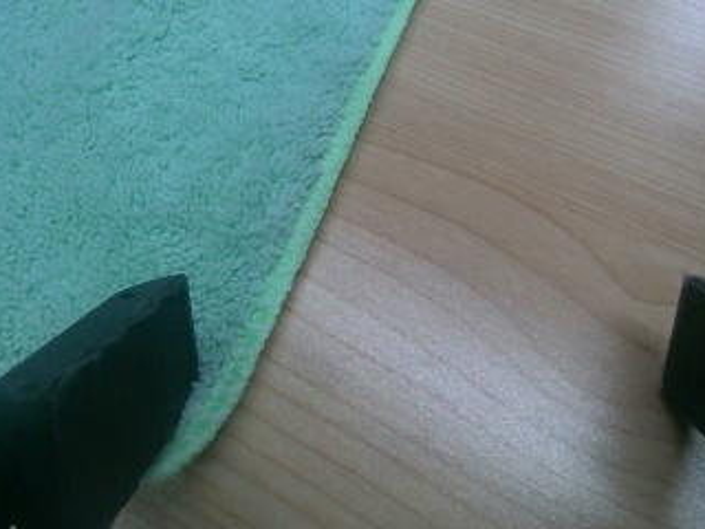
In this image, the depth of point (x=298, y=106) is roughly 13.0 centimeters.
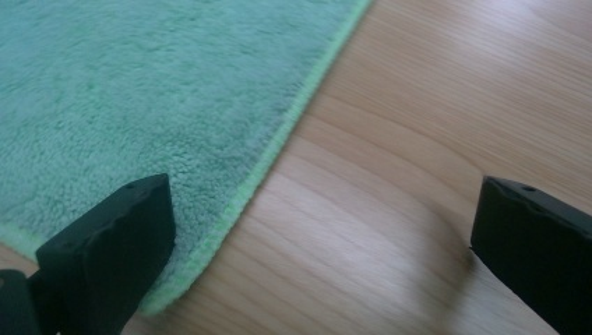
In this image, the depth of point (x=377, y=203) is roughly 10.6 centimeters.
